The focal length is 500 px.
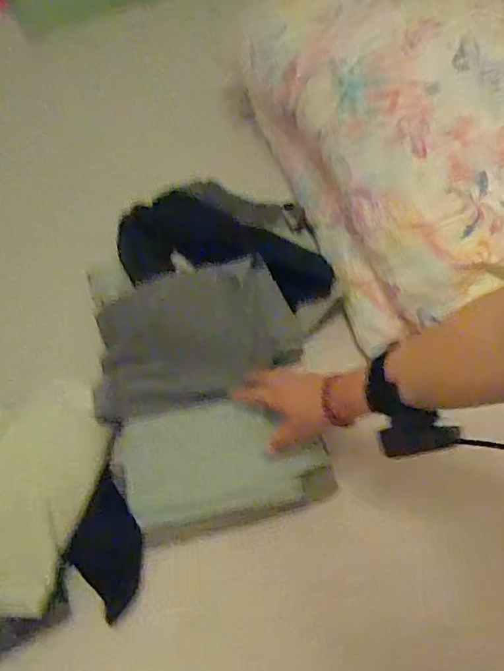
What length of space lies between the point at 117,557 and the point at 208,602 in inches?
4.55

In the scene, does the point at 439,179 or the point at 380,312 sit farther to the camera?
the point at 380,312

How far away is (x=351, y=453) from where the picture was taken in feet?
1.887

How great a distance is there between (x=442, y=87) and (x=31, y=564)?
73.6cm

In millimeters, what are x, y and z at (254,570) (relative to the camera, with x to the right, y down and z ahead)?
(3, 273, 576)

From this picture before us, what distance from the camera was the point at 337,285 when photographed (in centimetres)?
70.3

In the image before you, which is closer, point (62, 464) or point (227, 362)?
point (62, 464)

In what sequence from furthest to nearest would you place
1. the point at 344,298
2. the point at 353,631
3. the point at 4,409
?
the point at 344,298, the point at 4,409, the point at 353,631

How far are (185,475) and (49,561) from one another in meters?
0.167

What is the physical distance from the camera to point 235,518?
1.904 ft

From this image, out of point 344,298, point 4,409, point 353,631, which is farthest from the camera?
point 344,298

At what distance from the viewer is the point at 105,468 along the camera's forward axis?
603 millimetres

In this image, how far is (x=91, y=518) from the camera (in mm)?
568

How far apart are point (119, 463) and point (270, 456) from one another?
18.6 centimetres

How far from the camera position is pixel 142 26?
2.623 feet

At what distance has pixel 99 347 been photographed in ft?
2.181

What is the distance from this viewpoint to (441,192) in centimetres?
59.1

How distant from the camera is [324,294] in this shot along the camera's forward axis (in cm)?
70.4

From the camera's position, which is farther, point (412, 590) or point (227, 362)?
point (227, 362)

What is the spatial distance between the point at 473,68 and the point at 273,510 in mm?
609

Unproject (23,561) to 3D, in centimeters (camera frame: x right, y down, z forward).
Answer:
(-23.9, 23.6, 51.9)

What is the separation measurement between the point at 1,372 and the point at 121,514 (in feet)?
0.841

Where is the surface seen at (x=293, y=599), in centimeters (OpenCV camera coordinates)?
(4.7, 30.4, 57.1)
